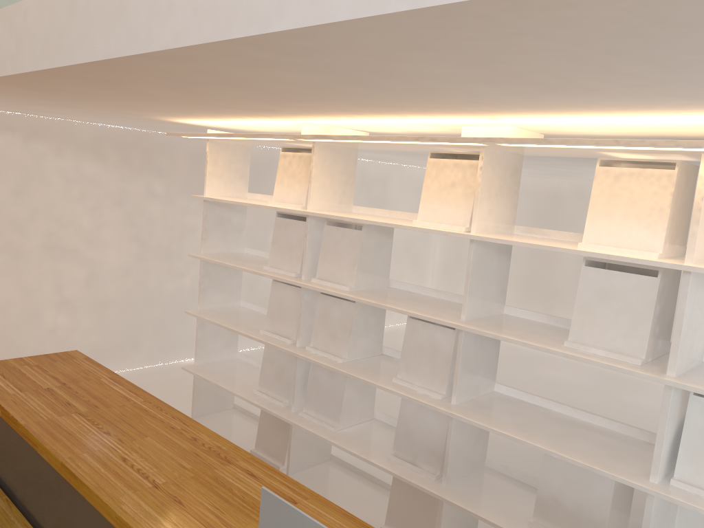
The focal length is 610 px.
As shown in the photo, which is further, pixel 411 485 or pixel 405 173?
pixel 405 173

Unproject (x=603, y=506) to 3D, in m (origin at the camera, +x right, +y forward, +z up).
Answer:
(0.82, 1.99, -0.79)

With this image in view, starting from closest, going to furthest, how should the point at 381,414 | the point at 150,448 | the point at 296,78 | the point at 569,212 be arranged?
the point at 296,78 → the point at 150,448 → the point at 381,414 → the point at 569,212

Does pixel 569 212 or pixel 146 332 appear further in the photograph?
pixel 569 212

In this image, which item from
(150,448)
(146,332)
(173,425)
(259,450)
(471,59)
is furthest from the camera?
(146,332)

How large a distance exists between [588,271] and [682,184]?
15.1 inches

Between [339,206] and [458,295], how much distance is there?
0.75m

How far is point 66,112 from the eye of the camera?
344 cm

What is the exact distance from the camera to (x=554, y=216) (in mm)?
6330

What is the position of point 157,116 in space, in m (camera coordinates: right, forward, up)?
(-1.01, 3.15, 0.76)

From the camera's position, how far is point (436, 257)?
24.2ft

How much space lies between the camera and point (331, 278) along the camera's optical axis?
2803 mm

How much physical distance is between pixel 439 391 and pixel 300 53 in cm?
155

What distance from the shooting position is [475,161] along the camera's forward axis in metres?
2.29

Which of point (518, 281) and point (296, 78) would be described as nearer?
point (296, 78)

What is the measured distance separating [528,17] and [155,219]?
419 centimetres

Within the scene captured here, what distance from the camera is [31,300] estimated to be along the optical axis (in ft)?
13.5

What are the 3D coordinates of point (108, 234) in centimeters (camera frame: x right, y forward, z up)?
(-176, 442, 22)

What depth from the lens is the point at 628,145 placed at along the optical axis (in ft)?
5.53

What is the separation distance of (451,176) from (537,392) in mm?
3237

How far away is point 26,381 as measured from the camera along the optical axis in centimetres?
261

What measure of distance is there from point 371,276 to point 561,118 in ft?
3.87

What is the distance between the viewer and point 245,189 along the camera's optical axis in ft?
11.9
